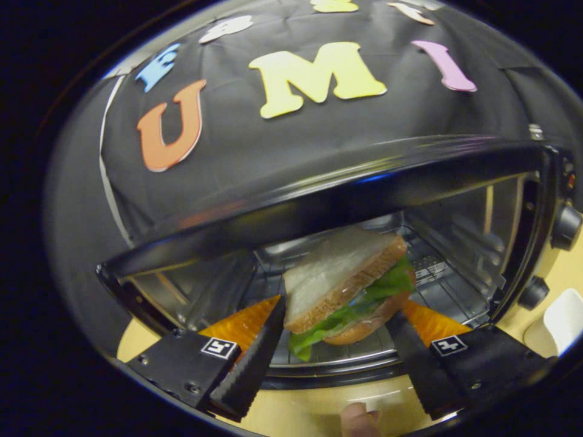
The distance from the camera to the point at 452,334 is 5.9 centimeters.
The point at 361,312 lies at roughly 10.5 centimeters from the camera.
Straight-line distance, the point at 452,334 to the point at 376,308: 5.4 centimeters.
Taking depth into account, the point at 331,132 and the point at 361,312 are 48.9 centimeters apart.
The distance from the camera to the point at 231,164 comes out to 50.9 centimeters.
